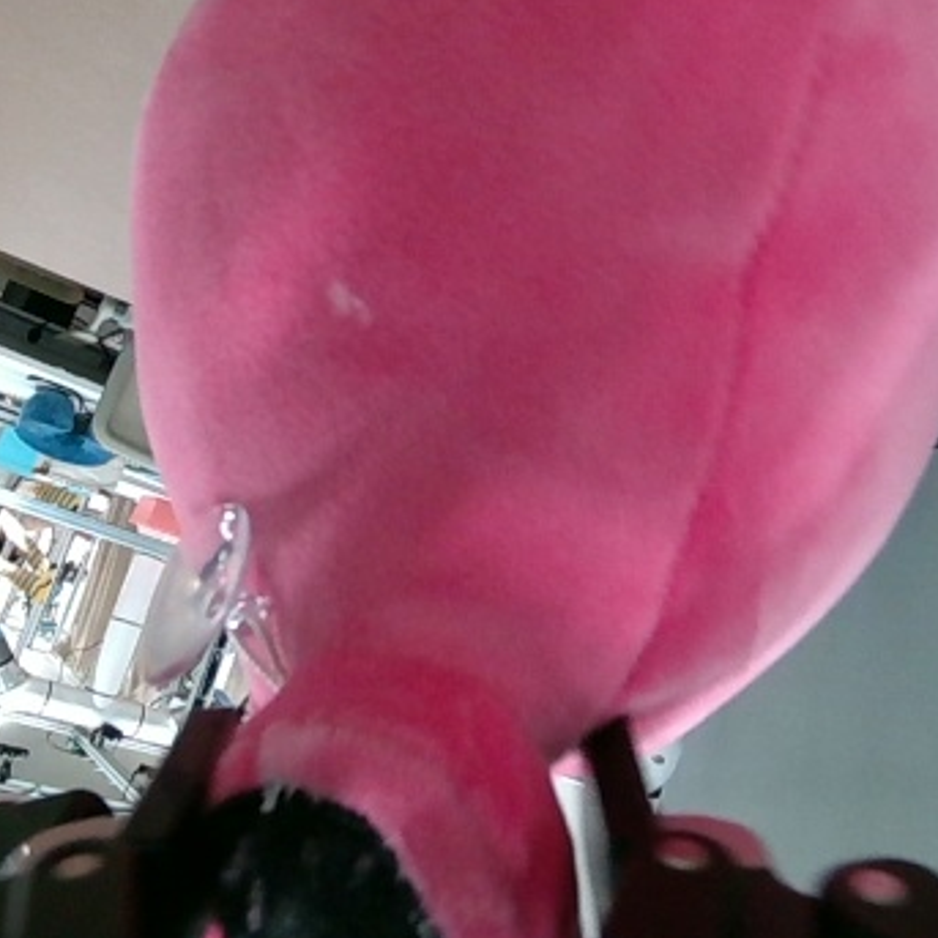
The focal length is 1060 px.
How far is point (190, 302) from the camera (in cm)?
14.6
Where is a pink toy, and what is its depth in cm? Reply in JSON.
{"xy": [586, 162], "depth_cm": 13.1}
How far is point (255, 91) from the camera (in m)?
0.14
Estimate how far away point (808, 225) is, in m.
0.13
